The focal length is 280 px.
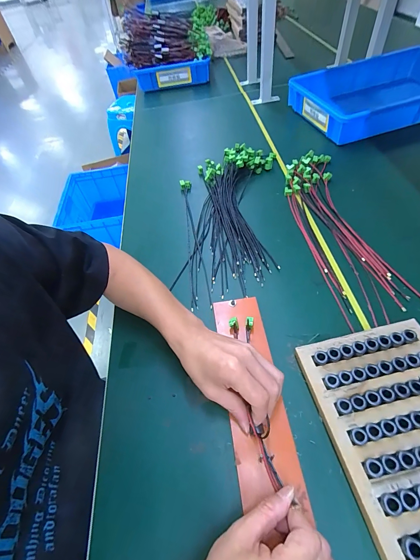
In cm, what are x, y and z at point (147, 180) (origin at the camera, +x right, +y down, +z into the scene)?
(-15.2, -23.8, 67.5)

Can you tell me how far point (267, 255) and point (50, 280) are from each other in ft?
1.15

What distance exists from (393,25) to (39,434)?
1.82m

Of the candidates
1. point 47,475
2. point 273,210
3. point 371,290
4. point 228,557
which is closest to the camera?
point 228,557

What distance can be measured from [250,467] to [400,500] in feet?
0.48

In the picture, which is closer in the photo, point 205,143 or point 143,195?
point 143,195

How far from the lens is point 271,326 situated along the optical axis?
0.44 meters

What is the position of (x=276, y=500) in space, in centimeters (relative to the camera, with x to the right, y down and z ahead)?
(6.4, 21.4, 26.3)

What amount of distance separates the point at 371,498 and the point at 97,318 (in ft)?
3.89

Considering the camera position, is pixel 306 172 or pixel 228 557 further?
pixel 306 172

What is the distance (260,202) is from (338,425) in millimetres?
445

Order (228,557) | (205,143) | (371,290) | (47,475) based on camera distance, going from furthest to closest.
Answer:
1. (205,143)
2. (371,290)
3. (47,475)
4. (228,557)

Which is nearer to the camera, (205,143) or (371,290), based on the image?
(371,290)

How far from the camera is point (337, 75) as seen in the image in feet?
2.75

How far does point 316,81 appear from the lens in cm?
81.1

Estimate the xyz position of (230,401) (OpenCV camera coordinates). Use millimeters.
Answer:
(25, 146, 328)

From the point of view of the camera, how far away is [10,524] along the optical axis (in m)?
0.24

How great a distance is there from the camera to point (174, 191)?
65.0cm

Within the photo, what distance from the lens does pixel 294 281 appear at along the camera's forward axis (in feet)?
1.58

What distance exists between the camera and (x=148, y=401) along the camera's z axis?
1.246 feet

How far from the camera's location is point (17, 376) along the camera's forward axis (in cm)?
26.2

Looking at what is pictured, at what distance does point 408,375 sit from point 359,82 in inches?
34.65

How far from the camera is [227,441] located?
340 mm
